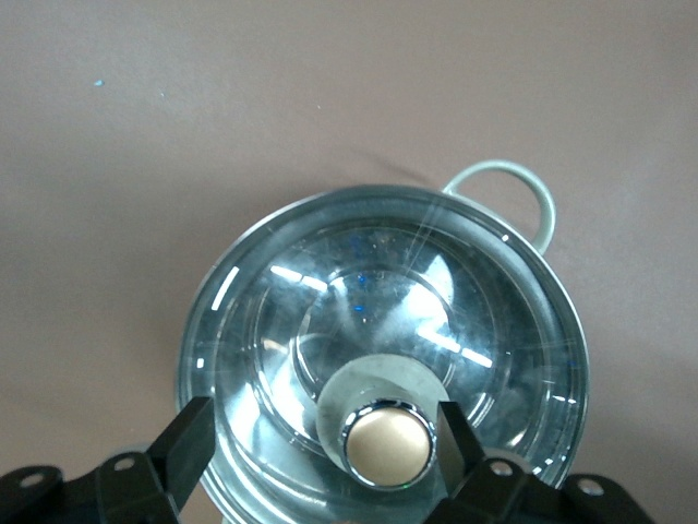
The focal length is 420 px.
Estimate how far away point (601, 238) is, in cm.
36.8
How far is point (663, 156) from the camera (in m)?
0.361
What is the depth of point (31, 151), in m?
0.364
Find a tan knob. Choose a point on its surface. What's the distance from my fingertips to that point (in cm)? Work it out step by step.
Where the fingertips would meet: pixel (325, 426), depth ≈ 16.4 cm
Tan knob: pixel (388, 443), depth ≈ 18.8 cm
Forward = object depth - fingertip depth = 18.8 - 16.4 = 2.4 cm
Right of the fingertips ≈ 2.7 cm
Down from the fingertips ≈ 1.7 cm
Distance = √(forward² + right² + down²) = √(2.4² + 2.7² + 1.7²) = 4.0 cm
